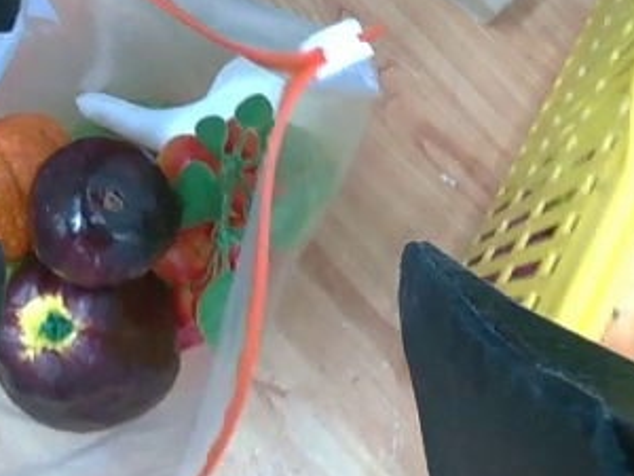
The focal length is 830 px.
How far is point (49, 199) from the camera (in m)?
0.266
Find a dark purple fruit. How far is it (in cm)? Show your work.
Pixel: (106, 214)
Endpoints: (30, 211), (180, 211)
Span in pixels = 180 - 30 = 150 px
Physical span ≈ 4.9 cm
Distance = focal length * physical span / span in pixels = 830 * 4.9 / 150 = 27.1 cm
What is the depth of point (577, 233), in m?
0.219
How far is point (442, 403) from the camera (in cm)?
12.0
